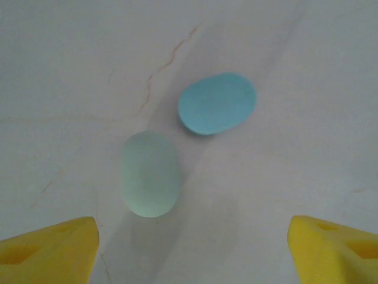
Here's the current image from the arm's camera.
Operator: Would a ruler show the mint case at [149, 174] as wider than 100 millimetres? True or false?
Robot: False.
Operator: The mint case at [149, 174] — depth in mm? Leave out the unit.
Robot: 180
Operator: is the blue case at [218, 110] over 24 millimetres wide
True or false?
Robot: True.
